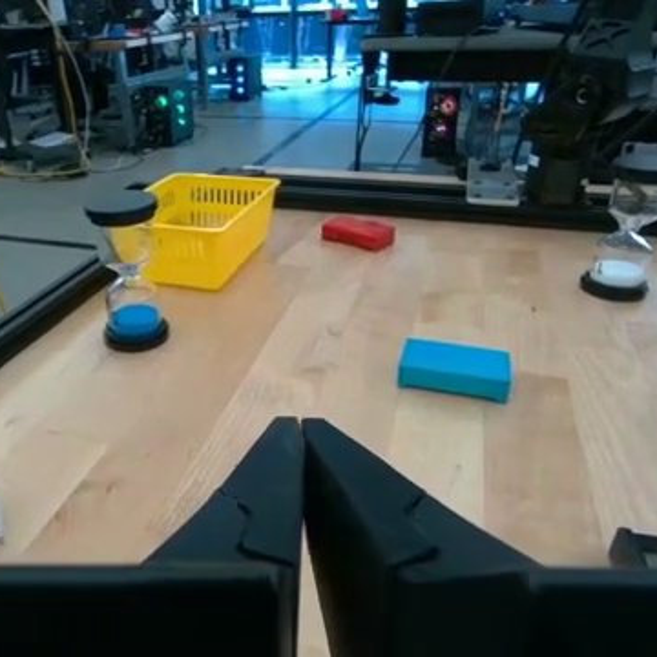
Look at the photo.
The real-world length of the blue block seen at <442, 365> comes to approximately 6.2 centimeters.
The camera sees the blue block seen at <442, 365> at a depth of 34.4 centimeters.
